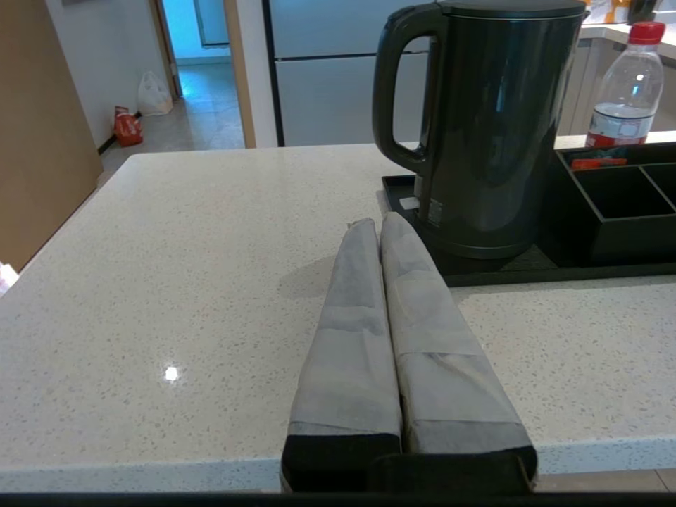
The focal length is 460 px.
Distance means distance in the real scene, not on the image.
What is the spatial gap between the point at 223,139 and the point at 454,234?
349.3cm

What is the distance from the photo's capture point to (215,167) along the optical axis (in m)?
0.76

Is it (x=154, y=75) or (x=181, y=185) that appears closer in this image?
(x=181, y=185)

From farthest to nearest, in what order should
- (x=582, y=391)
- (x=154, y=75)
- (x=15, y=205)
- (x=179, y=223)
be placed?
(x=154, y=75) > (x=15, y=205) > (x=179, y=223) > (x=582, y=391)

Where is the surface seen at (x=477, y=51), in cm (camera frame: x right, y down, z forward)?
(12.2, -17.7, 40.3)

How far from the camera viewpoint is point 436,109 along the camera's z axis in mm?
458

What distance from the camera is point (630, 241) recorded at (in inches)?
18.21

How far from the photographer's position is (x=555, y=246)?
0.52m

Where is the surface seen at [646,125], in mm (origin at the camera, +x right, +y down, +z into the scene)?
(360, -149, 534)

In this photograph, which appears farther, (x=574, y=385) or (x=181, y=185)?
(x=181, y=185)

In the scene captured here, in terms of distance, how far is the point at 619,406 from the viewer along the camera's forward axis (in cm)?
34.5

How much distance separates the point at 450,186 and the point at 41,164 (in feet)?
8.24

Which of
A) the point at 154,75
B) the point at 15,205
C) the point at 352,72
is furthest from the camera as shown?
the point at 154,75

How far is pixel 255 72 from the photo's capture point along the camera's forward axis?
6.419 feet

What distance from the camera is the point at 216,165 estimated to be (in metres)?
0.76

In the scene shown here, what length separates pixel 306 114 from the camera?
6.478ft

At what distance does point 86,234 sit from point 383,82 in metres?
0.42

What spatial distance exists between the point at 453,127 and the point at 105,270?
1.336 ft

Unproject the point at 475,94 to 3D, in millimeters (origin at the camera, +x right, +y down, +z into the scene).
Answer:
(127, -146, 423)

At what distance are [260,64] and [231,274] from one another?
166.6cm

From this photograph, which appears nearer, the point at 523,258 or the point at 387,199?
the point at 523,258

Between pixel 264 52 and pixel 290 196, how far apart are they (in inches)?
58.18

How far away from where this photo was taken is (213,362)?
1.291 feet
